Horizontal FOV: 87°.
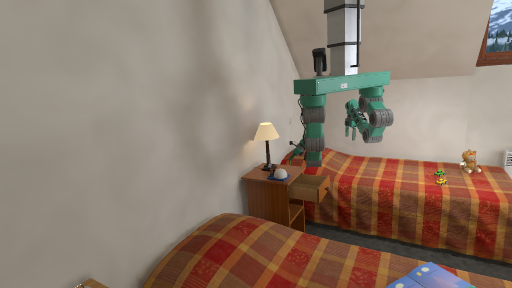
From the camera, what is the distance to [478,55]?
2635mm

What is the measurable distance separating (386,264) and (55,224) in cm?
157.7

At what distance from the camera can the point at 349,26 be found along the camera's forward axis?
142.8 cm

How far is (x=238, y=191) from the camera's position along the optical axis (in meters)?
2.267

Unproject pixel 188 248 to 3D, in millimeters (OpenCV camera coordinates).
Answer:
(-376, 582, 1514)

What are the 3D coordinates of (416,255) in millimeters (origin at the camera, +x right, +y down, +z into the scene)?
(1307, 908, 2215)

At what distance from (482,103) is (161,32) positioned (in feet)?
9.526

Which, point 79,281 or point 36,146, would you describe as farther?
point 79,281

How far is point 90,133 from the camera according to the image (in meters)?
1.200

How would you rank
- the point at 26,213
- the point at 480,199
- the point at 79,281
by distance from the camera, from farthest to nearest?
the point at 480,199
the point at 79,281
the point at 26,213

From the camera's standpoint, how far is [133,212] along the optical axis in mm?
1410

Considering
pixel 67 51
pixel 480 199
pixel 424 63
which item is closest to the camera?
pixel 67 51

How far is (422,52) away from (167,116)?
2373mm

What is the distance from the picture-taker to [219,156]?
6.616 feet

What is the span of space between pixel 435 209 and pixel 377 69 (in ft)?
4.860

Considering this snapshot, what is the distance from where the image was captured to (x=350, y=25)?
1.430 metres

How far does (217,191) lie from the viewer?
6.624ft

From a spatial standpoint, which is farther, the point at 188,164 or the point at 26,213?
the point at 188,164

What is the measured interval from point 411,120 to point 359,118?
4.708 ft

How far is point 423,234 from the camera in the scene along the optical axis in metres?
2.249

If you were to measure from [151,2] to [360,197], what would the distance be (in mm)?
2189

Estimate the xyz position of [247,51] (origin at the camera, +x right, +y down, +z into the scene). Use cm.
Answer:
(-7.1, -77.2, 226.8)
